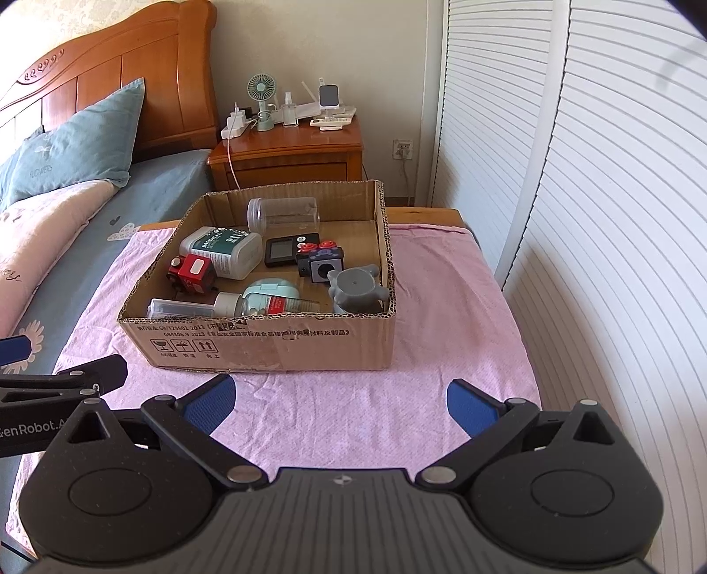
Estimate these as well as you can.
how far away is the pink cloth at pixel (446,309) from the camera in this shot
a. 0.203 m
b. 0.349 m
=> b.
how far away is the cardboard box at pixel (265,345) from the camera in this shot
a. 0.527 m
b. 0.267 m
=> b.
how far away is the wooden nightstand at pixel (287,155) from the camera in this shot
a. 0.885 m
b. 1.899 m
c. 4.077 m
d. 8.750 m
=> a.
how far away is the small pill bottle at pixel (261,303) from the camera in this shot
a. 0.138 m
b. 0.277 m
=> b.
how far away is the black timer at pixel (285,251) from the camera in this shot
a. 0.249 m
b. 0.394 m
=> b.
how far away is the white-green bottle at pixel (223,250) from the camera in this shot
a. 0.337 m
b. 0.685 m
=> a.
